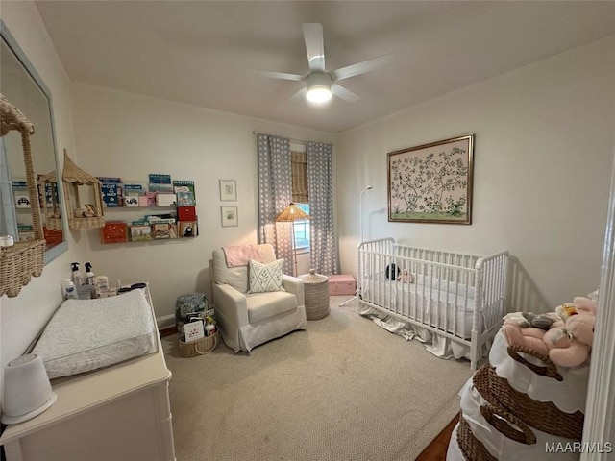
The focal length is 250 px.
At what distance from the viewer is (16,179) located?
0.91 metres

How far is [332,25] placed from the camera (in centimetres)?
160

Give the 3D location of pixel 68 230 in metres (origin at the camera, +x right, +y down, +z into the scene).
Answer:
(-1.78, 0.00, 1.86)

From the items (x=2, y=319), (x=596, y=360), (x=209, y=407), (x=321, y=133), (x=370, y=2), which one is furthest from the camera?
(x=321, y=133)

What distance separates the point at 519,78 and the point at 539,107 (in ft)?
1.04

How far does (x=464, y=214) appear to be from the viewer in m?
2.65

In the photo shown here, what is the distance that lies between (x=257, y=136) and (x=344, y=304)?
253cm

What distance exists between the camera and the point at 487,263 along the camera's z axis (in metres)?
2.12

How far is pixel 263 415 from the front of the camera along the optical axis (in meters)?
1.62

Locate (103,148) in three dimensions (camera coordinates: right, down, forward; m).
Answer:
(-1.97, -0.79, 2.41)

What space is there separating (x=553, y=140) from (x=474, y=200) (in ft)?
2.43

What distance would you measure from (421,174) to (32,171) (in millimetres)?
3145

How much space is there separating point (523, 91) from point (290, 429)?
3206 mm

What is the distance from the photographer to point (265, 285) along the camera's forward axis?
272 cm

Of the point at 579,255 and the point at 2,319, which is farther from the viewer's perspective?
the point at 579,255

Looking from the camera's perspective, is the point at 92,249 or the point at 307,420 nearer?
the point at 307,420

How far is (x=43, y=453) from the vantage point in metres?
0.79

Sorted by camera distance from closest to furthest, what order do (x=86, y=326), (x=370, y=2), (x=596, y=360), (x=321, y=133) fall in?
(x=596, y=360), (x=86, y=326), (x=370, y=2), (x=321, y=133)

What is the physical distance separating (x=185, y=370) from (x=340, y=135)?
3659mm

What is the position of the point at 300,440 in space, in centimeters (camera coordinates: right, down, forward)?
(-4, 122, 145)

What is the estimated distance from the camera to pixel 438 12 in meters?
1.50

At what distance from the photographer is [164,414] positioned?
3.18ft

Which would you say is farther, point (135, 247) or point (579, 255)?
point (135, 247)
